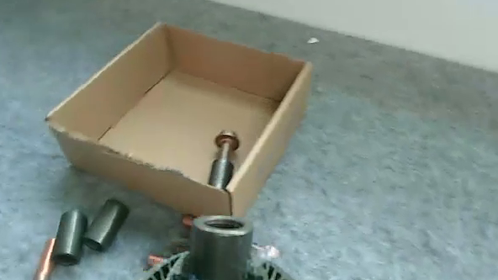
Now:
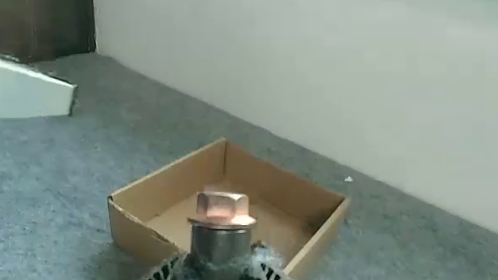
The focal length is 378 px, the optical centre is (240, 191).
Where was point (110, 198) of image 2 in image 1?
[47, 119]
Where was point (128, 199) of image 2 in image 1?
[67, 116]
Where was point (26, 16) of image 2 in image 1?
out of view
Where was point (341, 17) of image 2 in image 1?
out of view
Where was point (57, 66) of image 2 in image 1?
out of view
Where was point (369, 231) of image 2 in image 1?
[344, 96]
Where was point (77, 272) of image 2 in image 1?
[43, 203]
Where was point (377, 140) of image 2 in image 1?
out of view
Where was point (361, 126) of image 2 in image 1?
out of view
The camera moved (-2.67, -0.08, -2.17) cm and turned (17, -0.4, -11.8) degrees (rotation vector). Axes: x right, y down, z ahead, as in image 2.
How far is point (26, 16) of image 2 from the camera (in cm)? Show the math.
Same point in image 1: out of view, so can't triangulate
Estimated depth: about 61.3 cm
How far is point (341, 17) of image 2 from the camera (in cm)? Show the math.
Same point in image 1: out of view, so can't triangulate
Estimated depth: about 42.5 cm
